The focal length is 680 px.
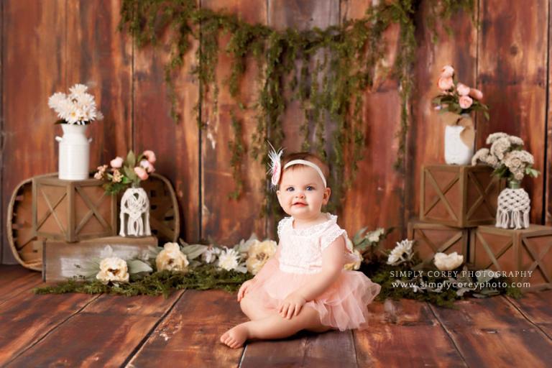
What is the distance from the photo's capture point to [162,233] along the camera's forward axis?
3.09 m

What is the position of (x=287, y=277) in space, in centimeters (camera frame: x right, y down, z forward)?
(4, 30, 218)

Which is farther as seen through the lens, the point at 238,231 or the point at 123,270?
the point at 238,231

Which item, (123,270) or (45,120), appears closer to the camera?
(123,270)

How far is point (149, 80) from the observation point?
3115 mm

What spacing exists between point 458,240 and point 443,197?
0.62ft

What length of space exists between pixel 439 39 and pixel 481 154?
2.00ft

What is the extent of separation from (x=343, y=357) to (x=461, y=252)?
1.13m

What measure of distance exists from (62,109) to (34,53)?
498mm

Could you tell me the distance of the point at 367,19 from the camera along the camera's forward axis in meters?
2.97

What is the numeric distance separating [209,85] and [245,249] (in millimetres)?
768

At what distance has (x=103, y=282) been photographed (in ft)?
8.45

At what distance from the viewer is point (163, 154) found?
314 centimetres

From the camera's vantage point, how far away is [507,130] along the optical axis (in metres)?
2.98

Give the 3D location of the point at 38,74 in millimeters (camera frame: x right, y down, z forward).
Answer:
(-1097, -506, 3133)

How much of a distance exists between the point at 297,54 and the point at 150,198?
3.05ft

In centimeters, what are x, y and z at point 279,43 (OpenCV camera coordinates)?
(1, -62, 299)

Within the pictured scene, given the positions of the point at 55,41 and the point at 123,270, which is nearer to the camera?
the point at 123,270

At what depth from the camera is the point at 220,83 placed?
310cm

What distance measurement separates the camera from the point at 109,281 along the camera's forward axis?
261 cm

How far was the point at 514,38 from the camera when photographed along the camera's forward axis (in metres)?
2.95
